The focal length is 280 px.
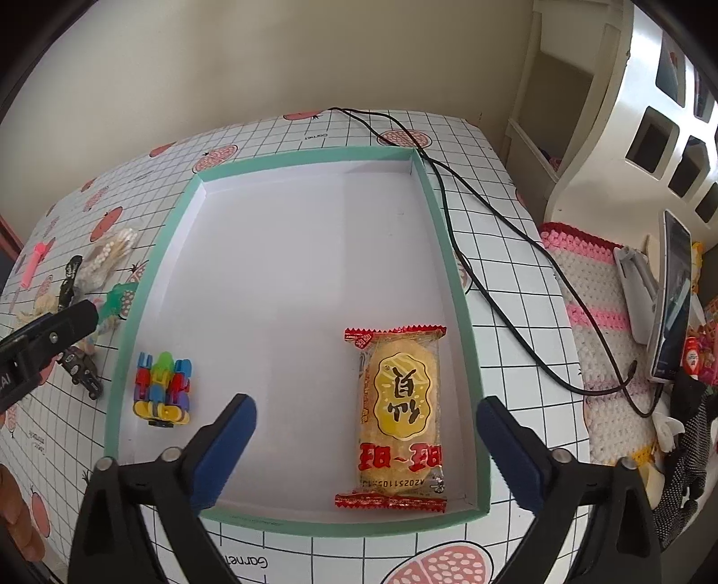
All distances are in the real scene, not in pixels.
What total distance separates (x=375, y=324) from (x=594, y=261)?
0.25m

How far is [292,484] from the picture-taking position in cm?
13.2

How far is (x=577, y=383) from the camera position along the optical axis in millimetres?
155

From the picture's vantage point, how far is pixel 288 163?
0.786 feet

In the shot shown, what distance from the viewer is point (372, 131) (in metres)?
0.29

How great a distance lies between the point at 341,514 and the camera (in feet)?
0.40

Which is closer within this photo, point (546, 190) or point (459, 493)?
point (459, 493)

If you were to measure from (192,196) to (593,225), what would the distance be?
42.2cm

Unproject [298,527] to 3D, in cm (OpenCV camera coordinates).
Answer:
(-3.2, 10.2, 10.3)

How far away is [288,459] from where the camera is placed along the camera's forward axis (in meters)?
0.14

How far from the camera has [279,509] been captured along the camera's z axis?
124 millimetres

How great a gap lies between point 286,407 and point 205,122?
22.30 inches

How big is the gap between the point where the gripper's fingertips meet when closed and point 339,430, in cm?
3.6

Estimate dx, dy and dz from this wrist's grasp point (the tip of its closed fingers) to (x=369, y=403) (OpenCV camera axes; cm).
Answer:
(0.2, 0.6, 0.2)

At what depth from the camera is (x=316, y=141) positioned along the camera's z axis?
297mm

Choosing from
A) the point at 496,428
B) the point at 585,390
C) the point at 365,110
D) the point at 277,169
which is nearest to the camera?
the point at 496,428

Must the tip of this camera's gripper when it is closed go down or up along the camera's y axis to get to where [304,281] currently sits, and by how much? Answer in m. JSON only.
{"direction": "up", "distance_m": 0.062}

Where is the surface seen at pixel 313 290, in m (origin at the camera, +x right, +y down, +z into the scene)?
(-0.035, -0.019, 0.189)

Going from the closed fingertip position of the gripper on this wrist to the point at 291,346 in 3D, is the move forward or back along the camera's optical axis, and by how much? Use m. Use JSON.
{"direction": "forward", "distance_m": 0.041}

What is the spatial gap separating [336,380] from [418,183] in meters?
0.19

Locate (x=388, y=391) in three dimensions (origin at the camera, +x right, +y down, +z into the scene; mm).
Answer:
(12, 36, 130)

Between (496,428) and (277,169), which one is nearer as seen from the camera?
(496,428)

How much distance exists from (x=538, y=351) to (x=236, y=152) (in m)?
0.41

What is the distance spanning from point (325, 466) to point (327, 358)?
6.5 centimetres

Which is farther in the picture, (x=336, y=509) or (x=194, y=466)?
(x=336, y=509)

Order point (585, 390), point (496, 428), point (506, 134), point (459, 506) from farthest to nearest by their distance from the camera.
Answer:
point (506, 134) > point (585, 390) > point (459, 506) > point (496, 428)

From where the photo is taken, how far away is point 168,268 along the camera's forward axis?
7.74 inches
